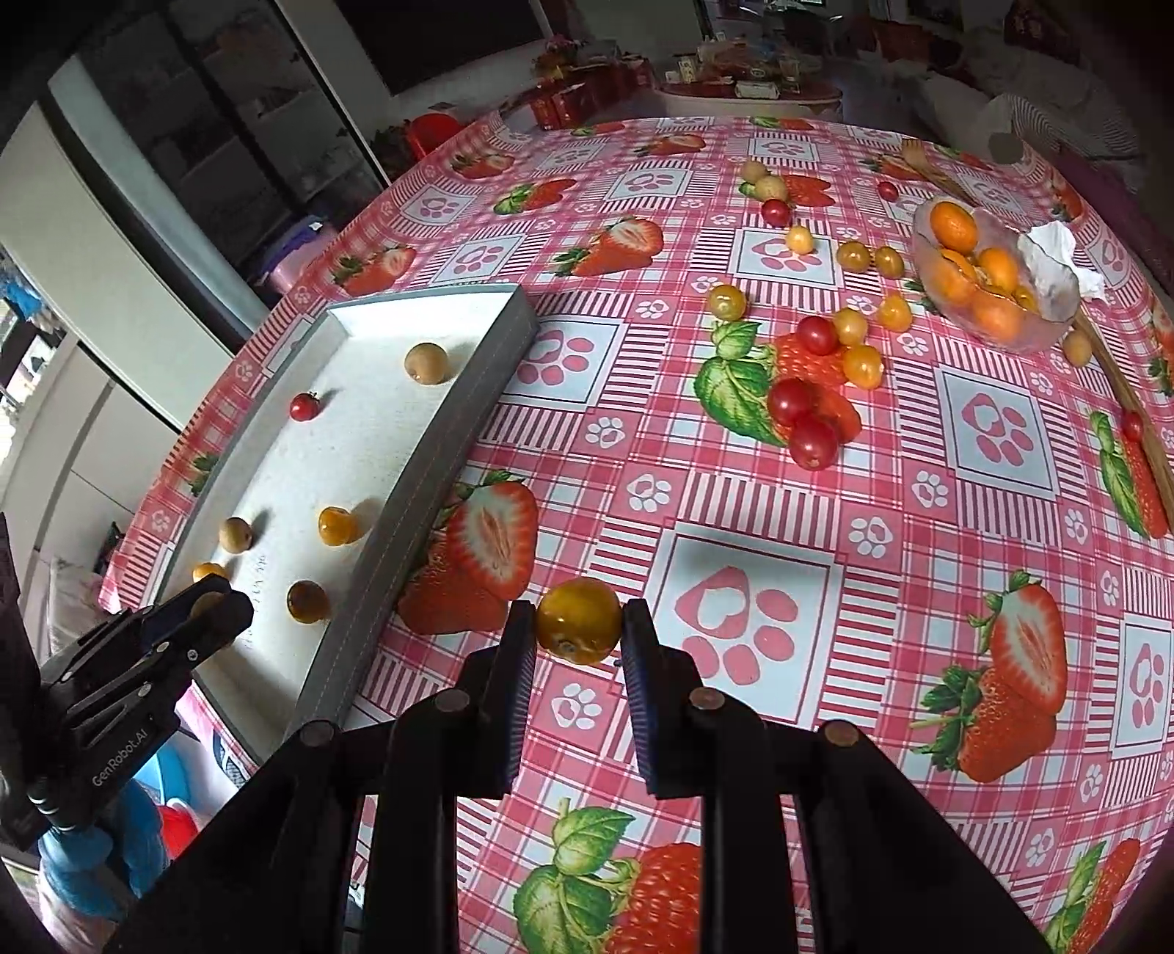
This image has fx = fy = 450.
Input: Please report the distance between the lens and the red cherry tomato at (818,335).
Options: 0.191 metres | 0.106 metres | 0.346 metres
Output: 0.191 metres
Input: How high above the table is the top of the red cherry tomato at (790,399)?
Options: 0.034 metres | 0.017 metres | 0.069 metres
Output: 0.017 metres
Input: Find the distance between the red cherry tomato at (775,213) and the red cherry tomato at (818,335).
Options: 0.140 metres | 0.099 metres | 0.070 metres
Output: 0.140 metres
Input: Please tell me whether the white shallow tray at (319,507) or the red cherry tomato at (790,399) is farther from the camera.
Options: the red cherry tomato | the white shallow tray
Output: the white shallow tray
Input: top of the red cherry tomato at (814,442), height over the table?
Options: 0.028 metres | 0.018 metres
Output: 0.018 metres
